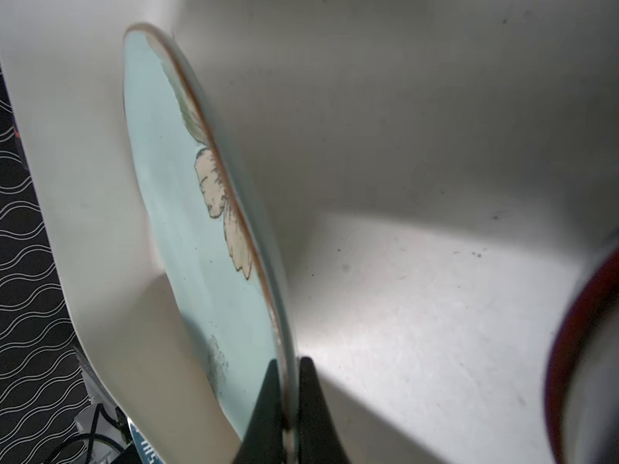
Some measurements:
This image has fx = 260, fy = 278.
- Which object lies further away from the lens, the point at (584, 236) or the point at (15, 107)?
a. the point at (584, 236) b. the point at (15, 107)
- b
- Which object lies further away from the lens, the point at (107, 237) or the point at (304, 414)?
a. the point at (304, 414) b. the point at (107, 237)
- b
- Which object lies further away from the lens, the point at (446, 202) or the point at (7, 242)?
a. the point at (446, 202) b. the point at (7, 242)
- b
